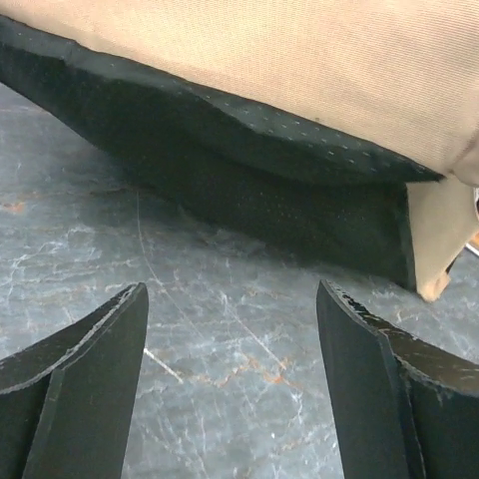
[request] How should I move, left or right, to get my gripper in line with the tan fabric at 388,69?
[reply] right
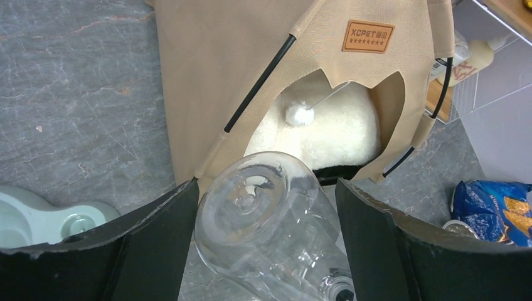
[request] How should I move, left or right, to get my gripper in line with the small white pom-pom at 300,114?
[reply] right
